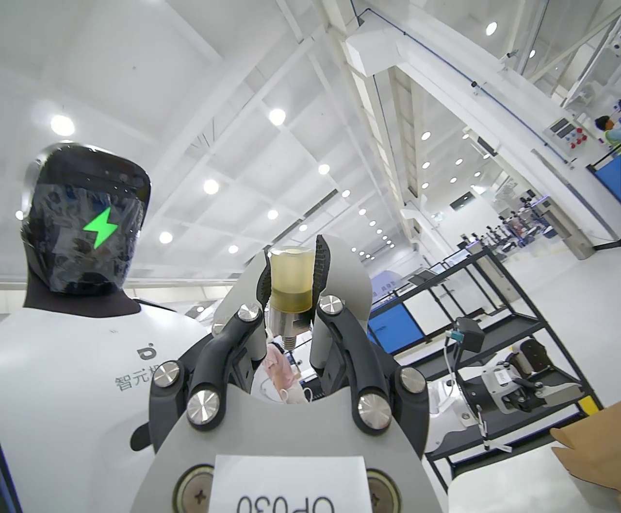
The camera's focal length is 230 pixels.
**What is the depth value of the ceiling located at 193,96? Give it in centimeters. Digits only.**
286

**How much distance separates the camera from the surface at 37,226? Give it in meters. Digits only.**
0.31

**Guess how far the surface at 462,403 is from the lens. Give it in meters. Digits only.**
0.37

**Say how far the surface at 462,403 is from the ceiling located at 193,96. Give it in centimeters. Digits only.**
364

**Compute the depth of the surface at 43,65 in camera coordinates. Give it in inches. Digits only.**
81

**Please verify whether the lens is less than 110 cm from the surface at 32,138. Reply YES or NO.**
NO

